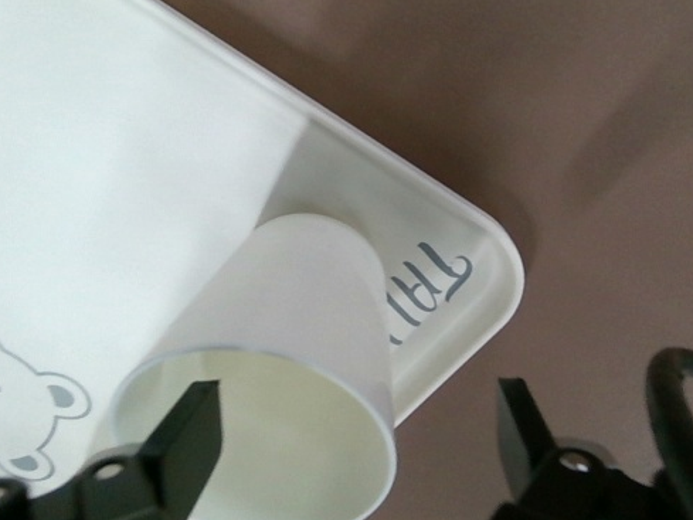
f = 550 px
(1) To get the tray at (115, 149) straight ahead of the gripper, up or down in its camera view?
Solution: Up
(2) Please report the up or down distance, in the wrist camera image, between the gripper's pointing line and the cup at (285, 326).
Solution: 3.2 cm up
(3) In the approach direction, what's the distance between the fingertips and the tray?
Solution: 4.4 cm
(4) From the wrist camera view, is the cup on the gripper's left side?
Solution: Yep
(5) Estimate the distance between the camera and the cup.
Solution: 13.2 cm
